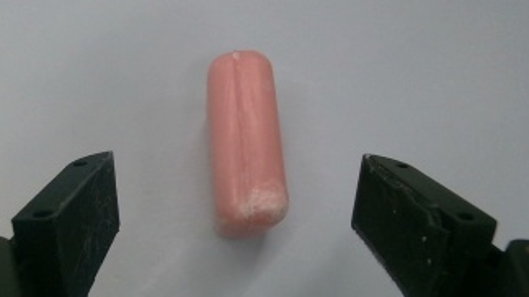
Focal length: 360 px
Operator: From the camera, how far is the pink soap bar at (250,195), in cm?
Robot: 13.6
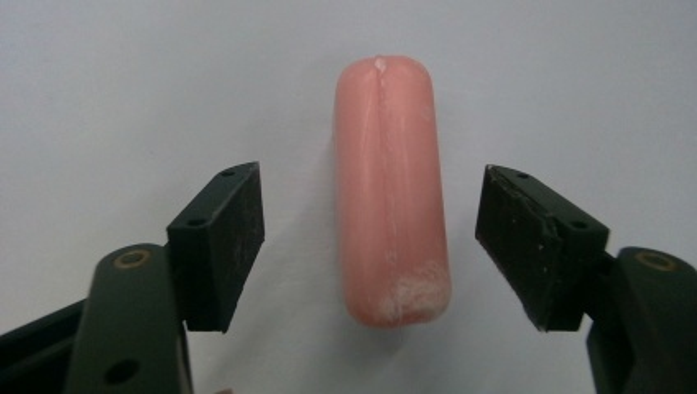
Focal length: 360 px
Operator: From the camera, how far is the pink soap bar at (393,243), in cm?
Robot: 9.3
